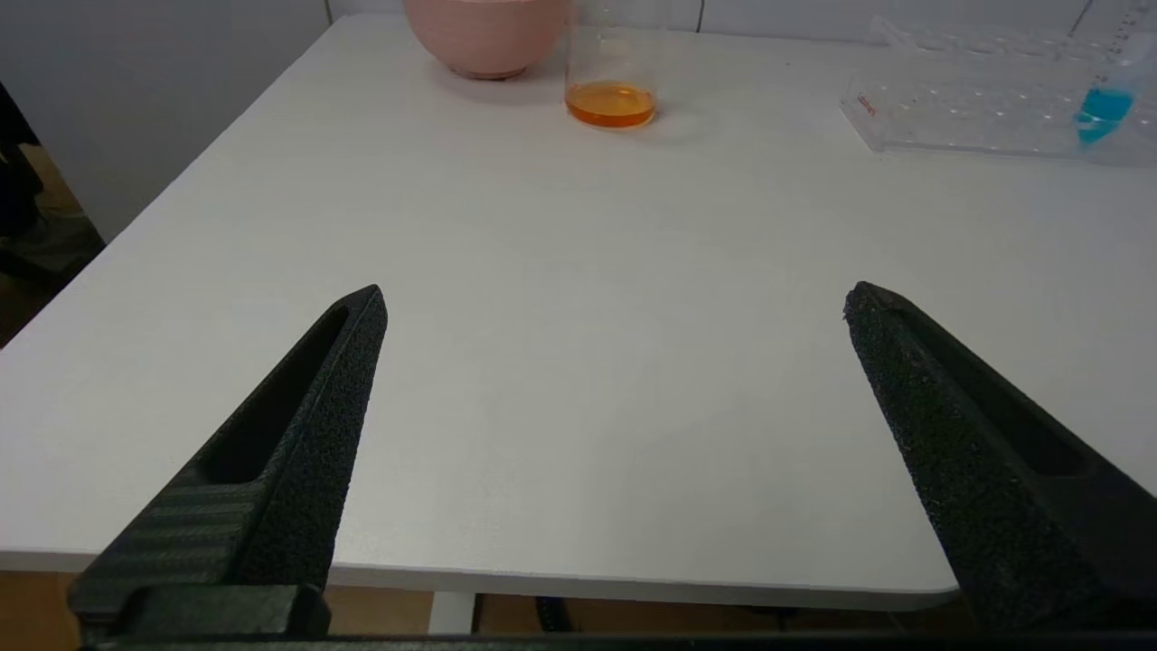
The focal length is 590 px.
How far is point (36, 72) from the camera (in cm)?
69.1
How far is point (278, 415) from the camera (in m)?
0.087
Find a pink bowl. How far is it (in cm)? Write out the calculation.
Location: (488, 37)
Edge pixels: (418, 39), (556, 39)
Size in the image = 556 - 418 = 138 px
True size ≈ 11.3 cm
Distance from the camera = focal length · true size / size in the image = 590 · 11.3 / 138 = 48.3 cm
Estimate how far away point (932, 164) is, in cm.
43.7
